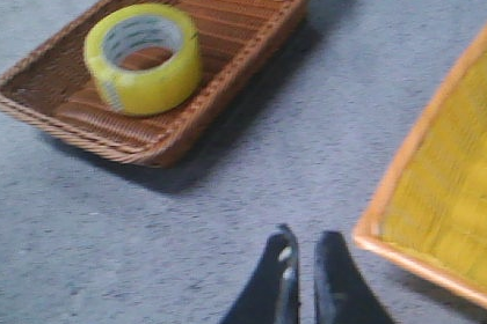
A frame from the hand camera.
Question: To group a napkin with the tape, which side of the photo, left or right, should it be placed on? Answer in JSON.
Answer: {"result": "left"}

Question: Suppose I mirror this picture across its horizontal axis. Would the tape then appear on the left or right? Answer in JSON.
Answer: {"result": "left"}

